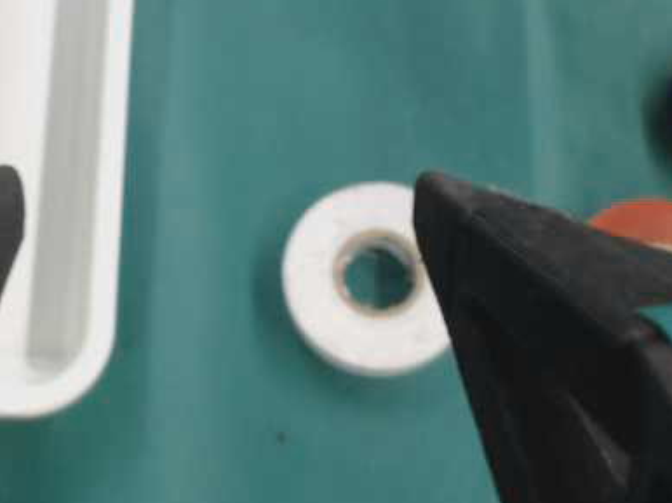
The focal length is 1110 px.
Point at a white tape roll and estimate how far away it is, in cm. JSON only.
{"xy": [366, 340], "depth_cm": 43.6}
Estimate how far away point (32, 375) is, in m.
0.440
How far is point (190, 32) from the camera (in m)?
0.509
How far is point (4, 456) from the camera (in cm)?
44.4
